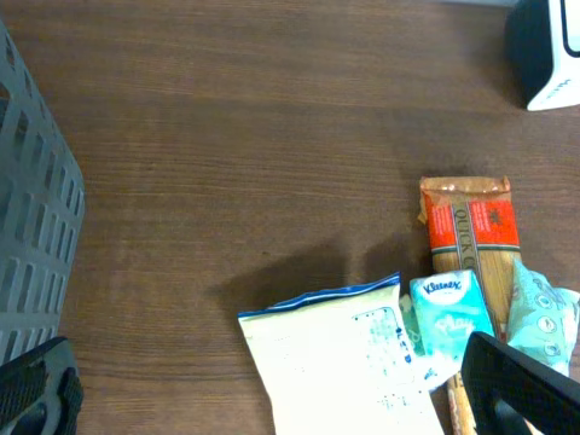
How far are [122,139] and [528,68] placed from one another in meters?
0.44

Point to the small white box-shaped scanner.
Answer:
[578, 67]

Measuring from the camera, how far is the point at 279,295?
1.179 ft

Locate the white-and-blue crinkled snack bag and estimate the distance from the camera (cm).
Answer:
[337, 361], 31.3 cm

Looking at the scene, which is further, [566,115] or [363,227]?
[566,115]

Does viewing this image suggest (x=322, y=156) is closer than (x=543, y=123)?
Yes

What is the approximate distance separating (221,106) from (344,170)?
0.466 ft

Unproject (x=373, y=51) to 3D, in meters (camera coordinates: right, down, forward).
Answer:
(0.094, -0.188, 0.447)

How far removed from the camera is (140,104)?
38.8 cm

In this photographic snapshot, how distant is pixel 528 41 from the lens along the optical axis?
1.417 ft

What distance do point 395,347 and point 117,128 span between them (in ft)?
1.06

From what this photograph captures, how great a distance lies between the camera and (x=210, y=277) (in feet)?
1.16

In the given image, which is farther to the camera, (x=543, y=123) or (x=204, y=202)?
(x=543, y=123)

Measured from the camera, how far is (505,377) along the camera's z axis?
8.1cm

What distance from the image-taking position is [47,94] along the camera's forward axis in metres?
0.38

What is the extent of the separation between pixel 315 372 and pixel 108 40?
38.5cm

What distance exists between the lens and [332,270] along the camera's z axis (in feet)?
1.23

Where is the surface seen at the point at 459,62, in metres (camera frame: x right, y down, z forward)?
(0.196, -0.179, 0.461)

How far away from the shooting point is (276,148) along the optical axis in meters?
0.40
